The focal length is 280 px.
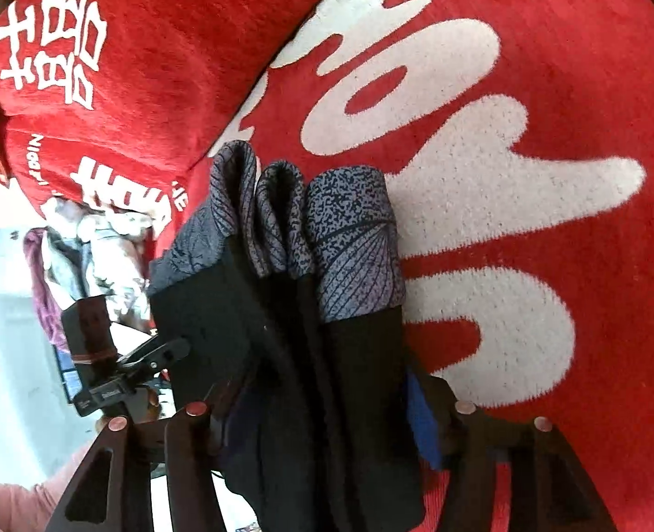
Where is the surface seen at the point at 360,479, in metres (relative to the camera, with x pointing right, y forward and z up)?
(0.013, 0.088, -0.084)

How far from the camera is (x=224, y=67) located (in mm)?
208

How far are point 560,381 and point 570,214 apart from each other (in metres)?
0.064

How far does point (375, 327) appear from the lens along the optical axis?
0.323 ft

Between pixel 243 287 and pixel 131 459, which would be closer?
pixel 131 459

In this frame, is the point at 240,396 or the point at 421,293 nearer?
the point at 240,396

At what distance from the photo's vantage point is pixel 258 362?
0.103m

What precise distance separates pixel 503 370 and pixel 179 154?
1.638ft

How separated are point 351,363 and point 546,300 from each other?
0.078 meters

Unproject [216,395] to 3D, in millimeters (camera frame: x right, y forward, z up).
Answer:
(-37, 83, -43)

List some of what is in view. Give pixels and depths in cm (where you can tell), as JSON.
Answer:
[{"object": "bunched pants", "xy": [319, 335], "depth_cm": 10.0}, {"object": "pale floor", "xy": [6, 358]}]

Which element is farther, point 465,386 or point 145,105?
point 145,105

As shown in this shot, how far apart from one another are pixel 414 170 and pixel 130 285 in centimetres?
78.2

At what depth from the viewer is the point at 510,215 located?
0.096 meters

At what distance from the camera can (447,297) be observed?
11.5cm

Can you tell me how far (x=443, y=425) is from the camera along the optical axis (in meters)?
0.067

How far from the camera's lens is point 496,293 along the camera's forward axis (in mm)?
100

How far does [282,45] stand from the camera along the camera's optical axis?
0.199m
